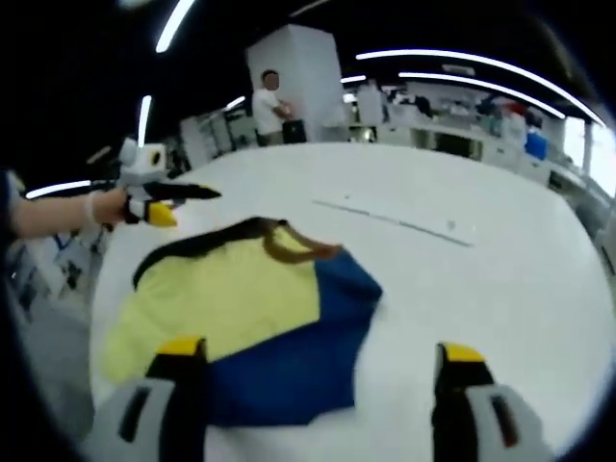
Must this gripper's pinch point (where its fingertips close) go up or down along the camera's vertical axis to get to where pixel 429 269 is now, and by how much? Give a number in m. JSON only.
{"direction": "up", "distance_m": 0.031}

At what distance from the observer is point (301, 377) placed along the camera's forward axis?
0.127 meters

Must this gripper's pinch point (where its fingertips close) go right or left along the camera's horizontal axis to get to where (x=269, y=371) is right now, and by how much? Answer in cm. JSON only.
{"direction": "left", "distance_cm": 4.8}

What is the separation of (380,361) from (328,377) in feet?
0.159

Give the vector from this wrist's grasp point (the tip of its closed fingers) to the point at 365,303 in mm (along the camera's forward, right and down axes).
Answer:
(60, 36, -2)

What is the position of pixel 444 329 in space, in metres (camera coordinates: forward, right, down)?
(0.152, 0.120, 0.077)

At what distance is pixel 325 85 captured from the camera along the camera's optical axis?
2261 millimetres

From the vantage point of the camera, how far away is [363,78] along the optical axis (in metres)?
3.696

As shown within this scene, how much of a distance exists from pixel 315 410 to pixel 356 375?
4.6 cm

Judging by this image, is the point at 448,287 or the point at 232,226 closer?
the point at 448,287

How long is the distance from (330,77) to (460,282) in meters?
3.368

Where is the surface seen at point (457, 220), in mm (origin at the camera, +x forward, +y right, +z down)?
(280, 238, -47)

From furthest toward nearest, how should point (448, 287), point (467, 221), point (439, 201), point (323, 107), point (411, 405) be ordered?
point (323, 107) → point (439, 201) → point (467, 221) → point (448, 287) → point (411, 405)

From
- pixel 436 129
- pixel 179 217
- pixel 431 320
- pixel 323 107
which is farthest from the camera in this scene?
pixel 323 107

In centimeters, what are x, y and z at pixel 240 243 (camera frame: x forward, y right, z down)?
(31.1, -12.4, -0.7)

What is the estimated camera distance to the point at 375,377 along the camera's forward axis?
5.28 inches

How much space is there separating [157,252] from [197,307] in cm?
10.8

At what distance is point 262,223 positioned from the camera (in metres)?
0.341

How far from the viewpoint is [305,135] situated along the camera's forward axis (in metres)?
2.444

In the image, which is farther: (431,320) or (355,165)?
(355,165)

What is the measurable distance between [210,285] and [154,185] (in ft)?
0.703

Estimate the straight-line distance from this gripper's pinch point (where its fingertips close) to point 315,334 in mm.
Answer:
38

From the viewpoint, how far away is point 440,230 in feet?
0.875

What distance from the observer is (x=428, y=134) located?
212.2 centimetres

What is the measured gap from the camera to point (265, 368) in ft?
0.437

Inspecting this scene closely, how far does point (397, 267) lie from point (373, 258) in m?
0.033

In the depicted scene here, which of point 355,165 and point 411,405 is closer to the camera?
point 411,405
